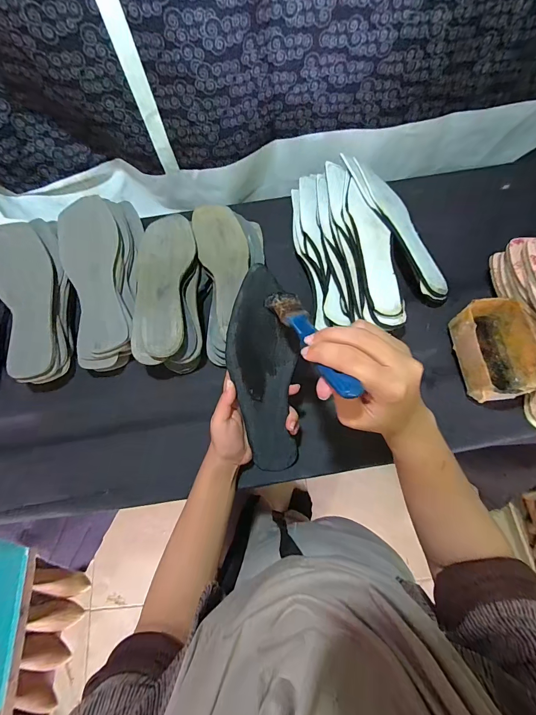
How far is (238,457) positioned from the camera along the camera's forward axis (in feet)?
1.288

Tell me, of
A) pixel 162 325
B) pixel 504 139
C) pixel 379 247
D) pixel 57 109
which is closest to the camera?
pixel 162 325

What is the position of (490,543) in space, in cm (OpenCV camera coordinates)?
(19.6, 16.4, 28.7)

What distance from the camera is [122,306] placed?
18.50 inches

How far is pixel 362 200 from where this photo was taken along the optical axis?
50.6cm

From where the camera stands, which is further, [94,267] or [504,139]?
[504,139]

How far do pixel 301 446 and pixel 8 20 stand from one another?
2.254 ft

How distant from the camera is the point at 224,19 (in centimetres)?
47.3

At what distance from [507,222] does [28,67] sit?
2.673ft

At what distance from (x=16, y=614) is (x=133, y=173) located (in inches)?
36.73

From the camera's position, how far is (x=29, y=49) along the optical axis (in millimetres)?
463

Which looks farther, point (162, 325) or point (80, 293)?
point (80, 293)

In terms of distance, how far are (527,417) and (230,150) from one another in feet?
2.224

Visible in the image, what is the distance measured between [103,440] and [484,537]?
47.8 centimetres

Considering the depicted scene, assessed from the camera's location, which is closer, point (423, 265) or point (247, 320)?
point (247, 320)

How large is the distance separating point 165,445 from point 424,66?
2.602ft

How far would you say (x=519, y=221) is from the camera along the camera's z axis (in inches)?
22.75

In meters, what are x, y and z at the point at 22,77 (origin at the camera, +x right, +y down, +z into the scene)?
(-0.380, -0.433, 0.509)

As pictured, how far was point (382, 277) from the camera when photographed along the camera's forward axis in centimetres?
46.1

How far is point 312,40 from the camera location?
0.545m

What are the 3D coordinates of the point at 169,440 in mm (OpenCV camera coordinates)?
(-149, 125, 491)

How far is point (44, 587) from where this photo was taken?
0.914 meters

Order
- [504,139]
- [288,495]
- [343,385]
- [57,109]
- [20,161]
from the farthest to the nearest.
[288,495] → [504,139] → [20,161] → [57,109] → [343,385]
